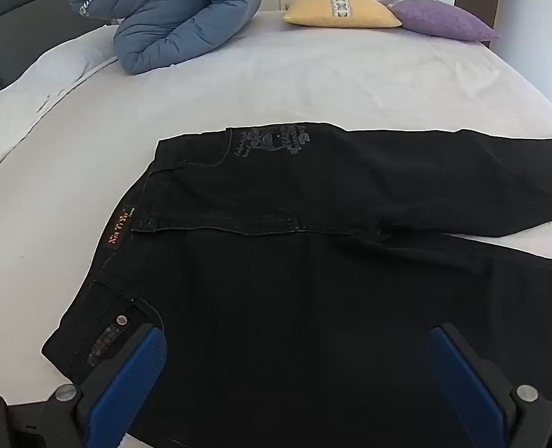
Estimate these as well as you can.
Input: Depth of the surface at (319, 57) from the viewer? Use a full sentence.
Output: The surface at (319, 57) appears at a camera distance of 69.5 centimeters.
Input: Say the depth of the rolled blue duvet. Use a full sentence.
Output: The image puts the rolled blue duvet at a depth of 77.1 centimeters.
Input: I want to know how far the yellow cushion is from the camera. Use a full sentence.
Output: The camera depth at the yellow cushion is 89.8 centimeters.
